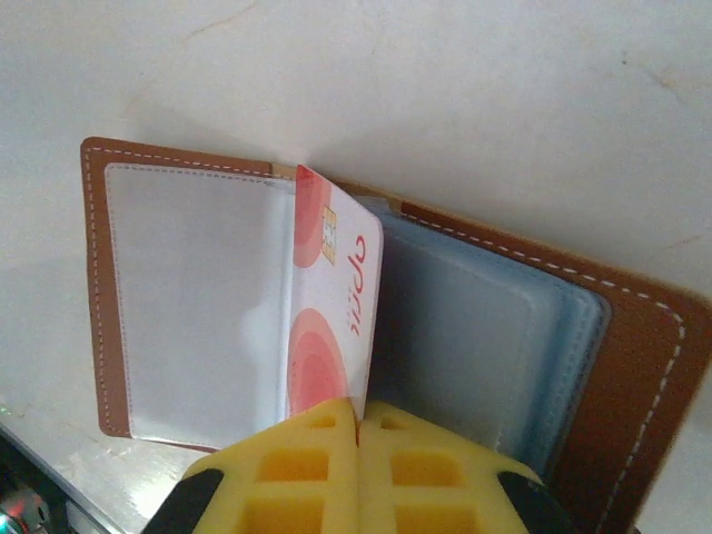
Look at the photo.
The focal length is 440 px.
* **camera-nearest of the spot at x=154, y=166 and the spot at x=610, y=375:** The spot at x=610, y=375
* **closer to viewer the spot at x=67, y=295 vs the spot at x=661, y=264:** The spot at x=661, y=264
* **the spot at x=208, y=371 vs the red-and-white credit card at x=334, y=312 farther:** The spot at x=208, y=371
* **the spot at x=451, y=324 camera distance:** 82 mm
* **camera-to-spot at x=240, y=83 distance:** 118 mm
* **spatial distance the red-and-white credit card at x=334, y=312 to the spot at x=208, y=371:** 66 mm
